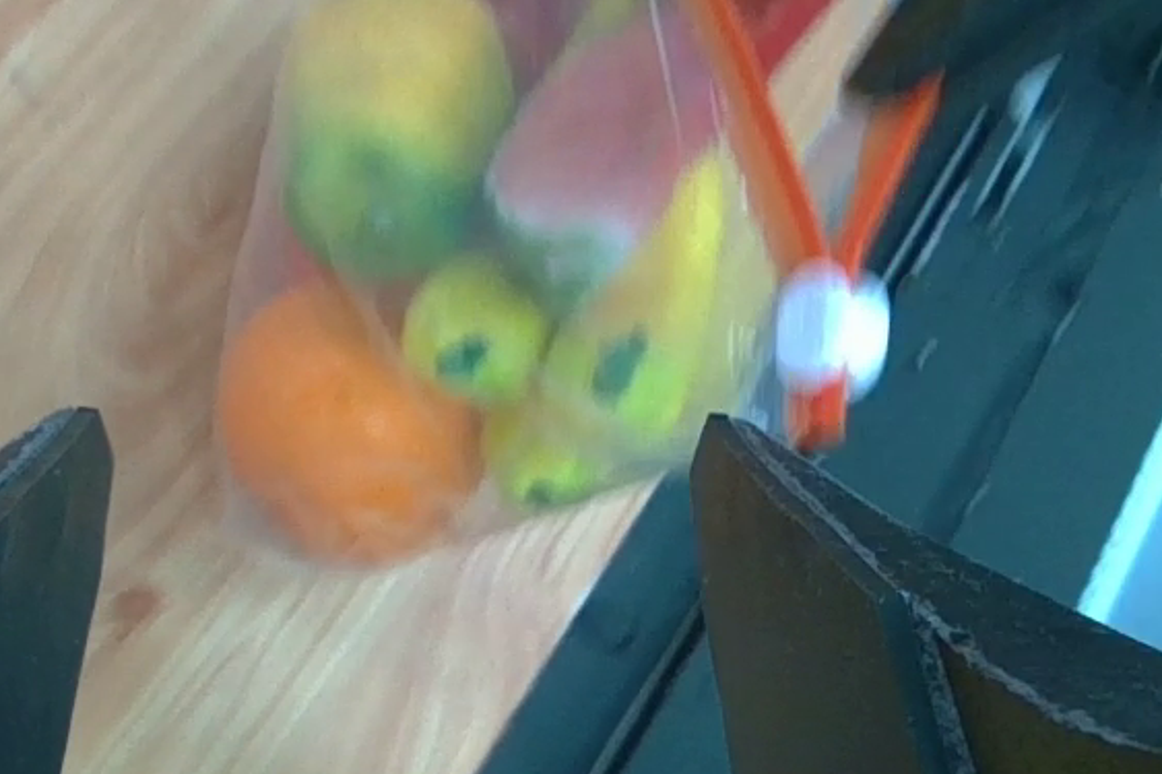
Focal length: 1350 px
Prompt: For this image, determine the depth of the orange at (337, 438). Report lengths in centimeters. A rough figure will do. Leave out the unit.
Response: 32

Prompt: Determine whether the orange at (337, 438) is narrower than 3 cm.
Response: No

